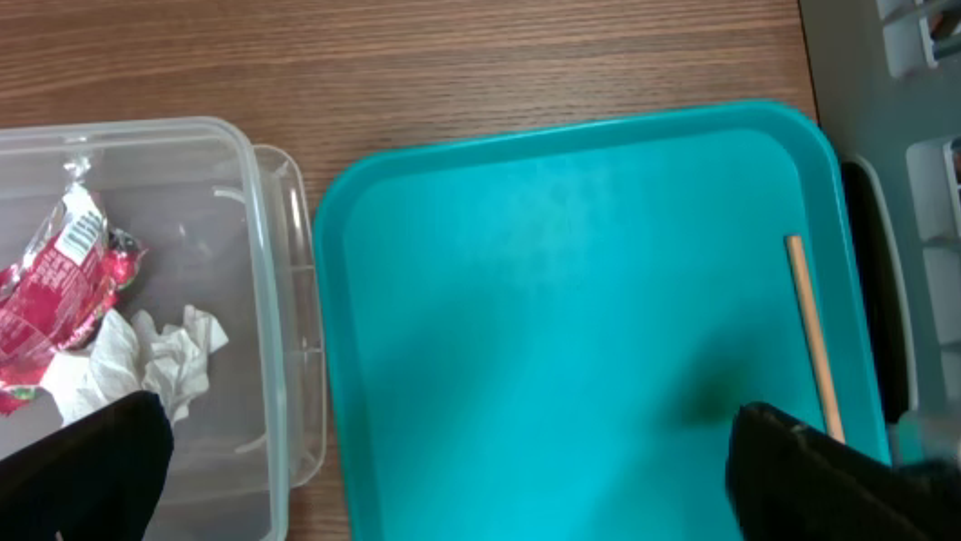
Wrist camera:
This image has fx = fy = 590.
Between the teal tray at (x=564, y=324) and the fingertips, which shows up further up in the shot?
the teal tray at (x=564, y=324)

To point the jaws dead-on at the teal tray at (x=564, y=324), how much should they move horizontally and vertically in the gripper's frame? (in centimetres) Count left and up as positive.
(-6.6, -13.4)

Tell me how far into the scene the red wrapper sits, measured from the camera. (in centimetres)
29.7

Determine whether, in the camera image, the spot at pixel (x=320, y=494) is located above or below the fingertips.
below

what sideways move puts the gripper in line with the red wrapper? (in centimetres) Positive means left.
+20.5

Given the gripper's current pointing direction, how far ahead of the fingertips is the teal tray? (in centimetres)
20.8

